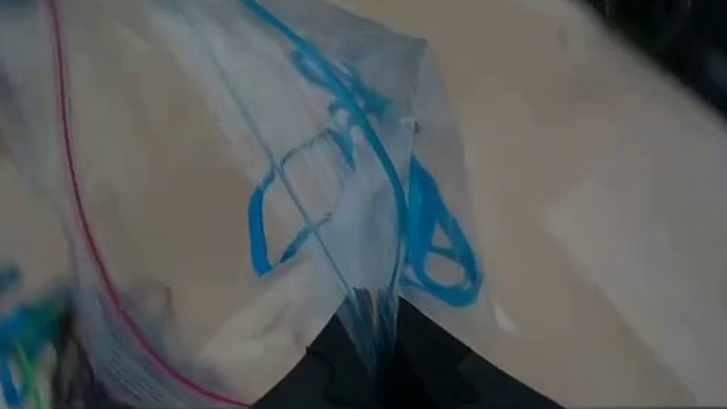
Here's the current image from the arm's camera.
**Answer this for the image: the spot at (640, 214) closer to the camera than the spot at (387, 343)?
A) Yes
B) No**
B)

**Would you say the spot at (449, 86) sits under 7 in away from the camera?
A) No
B) Yes**
A)

**The spot at (494, 108) or the spot at (355, 372): which one is nearer the camera?
A) the spot at (494, 108)
B) the spot at (355, 372)**
B)

**From where this photo was taken, how far away is the spot at (178, 321)?
A) 11.3 in
B) 22.2 in**
A)

**Tell me the distance from the viewpoint to the spot at (3, 319).
A) 11.9 in
B) 24.8 in
C) 17.2 in
D) 35.7 in**
A)

**I need the actual distance from the spot at (355, 372) to the spot at (178, 321), not the on-screen one.
A) 14.1 in
B) 20.0 in
C) 9.9 in
D) 28.3 in**
C)

